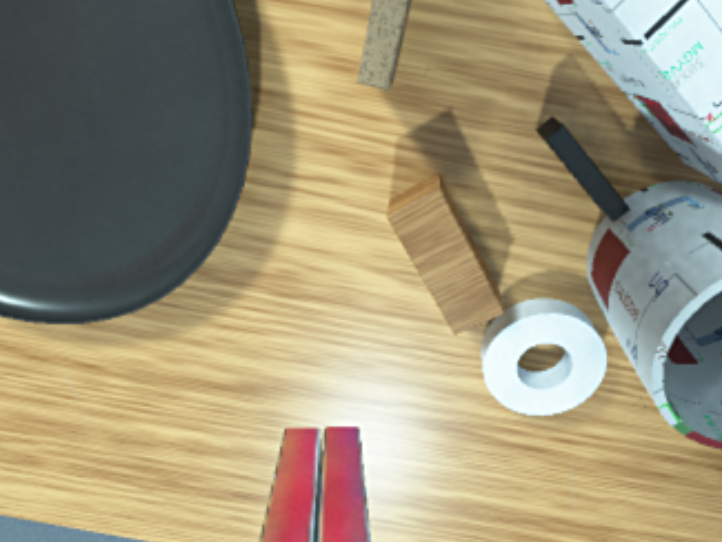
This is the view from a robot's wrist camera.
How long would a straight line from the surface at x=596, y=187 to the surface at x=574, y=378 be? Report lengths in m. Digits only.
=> 0.114
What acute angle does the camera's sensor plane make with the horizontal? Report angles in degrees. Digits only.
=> 24
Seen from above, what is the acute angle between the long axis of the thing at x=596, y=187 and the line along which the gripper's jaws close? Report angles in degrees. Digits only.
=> 46
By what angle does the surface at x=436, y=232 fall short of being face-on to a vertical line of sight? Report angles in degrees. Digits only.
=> 0
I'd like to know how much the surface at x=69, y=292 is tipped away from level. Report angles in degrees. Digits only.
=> 23
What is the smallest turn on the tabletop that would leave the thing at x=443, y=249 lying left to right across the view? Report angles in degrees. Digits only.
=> 59
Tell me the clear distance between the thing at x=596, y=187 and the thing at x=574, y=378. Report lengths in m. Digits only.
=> 0.057
